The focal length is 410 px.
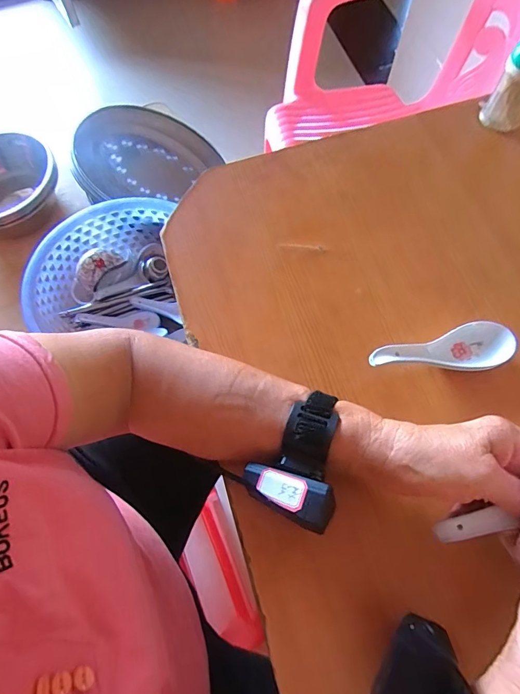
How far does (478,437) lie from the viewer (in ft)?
0.921

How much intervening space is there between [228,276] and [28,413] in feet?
0.826

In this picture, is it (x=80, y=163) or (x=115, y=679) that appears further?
(x=80, y=163)

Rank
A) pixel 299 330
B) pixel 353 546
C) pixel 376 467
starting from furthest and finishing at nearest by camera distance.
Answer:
pixel 299 330 → pixel 353 546 → pixel 376 467

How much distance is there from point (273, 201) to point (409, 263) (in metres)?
0.166

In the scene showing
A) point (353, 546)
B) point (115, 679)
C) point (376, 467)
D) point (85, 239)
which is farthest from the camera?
point (85, 239)

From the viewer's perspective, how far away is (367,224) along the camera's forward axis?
470mm

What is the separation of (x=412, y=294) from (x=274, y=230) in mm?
163

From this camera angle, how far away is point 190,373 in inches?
12.83

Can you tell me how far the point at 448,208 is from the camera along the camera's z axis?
482 mm

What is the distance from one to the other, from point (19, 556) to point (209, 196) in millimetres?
401

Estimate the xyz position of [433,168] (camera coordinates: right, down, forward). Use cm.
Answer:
(20.3, -20.9, 50.7)

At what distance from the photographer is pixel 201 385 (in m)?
0.322

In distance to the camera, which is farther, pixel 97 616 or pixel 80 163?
pixel 80 163

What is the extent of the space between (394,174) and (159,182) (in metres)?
0.450

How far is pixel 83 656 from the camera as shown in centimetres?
22.7

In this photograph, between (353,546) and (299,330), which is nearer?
(353,546)

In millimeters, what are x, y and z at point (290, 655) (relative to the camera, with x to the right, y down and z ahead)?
(23, 235, 303)

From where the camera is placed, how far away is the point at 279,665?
30.3 cm

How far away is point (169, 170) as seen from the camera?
764 mm

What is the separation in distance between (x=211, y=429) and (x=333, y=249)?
248 mm

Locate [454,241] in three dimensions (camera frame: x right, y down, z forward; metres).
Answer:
(0.207, -0.113, 0.459)

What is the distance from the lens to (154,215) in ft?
2.229
